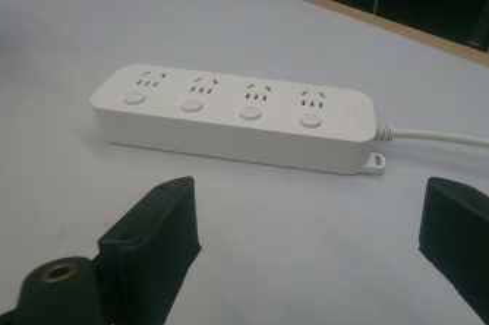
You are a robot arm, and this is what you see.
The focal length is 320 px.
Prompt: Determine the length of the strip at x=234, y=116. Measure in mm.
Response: 198 millimeters

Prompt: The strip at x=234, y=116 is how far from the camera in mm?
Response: 218 millimeters

